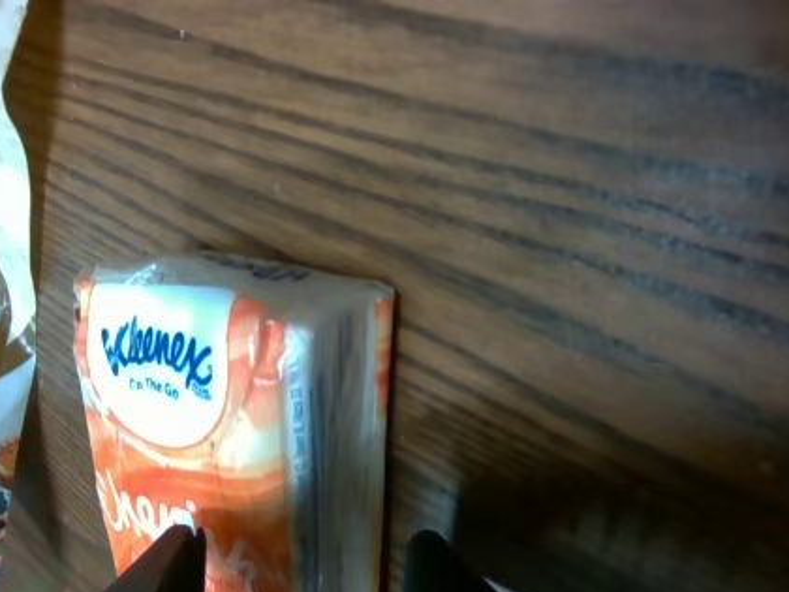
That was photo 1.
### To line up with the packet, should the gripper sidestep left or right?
left

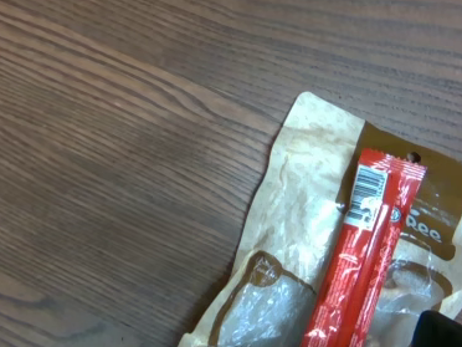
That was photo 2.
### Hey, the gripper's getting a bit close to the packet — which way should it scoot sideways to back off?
left

